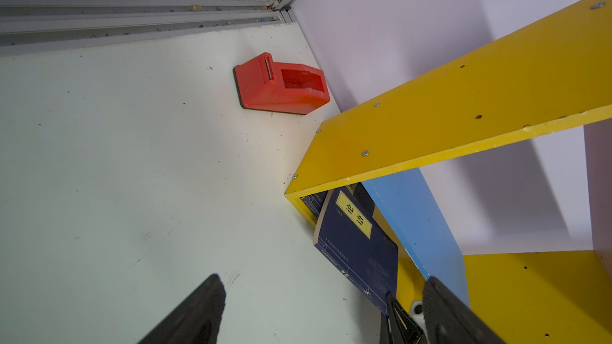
For the dark navy book to reach the red tape dispenser, which vertical direction in the image does it need to move? up
Relative to the dark navy book, is the gripper on the right? Return a boolean. false
Lateral avoidance of the red tape dispenser: which direction should the gripper move? right
Would the fingertips go beyond being level with the dark navy book if the gripper moved 300 mm the way it points? Return a boolean. true
